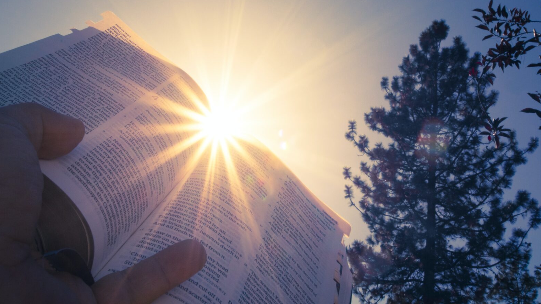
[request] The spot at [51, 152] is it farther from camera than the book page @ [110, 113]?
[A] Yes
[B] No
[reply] [B]
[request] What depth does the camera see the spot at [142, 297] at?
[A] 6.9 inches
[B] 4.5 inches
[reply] [A]
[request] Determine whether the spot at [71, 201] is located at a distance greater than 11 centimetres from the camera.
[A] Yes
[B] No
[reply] [A]
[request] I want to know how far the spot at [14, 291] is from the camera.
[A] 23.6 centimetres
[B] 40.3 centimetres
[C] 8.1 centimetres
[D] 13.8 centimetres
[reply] [D]
